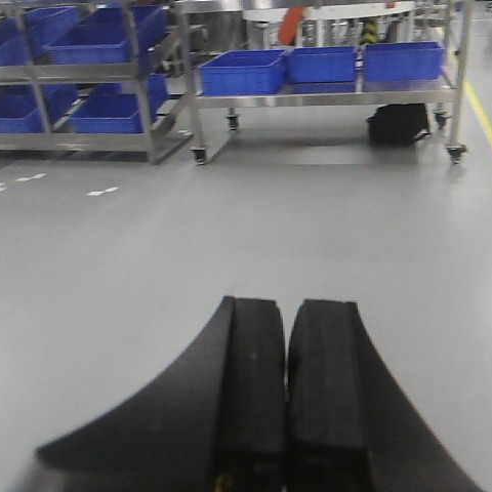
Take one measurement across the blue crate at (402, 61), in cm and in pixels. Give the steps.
Physical size ≈ 44.4 cm
Opposite edges: (363, 62), (443, 60)
Size in pixels = sqrt((443 - 363)^2 + (62 - 60)^2) = 80 px
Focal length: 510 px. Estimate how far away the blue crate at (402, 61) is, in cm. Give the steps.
Depth = focal length * physical size / size in pixels = 510 * 44.4 / 80 = 283.1 cm
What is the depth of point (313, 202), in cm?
237.9
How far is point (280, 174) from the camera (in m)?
2.73
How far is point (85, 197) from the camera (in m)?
2.64
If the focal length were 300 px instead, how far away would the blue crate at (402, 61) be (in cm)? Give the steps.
Depth = focal length * physical size / size in pixels = 300 * 44.4 / 80 = 166.5 cm
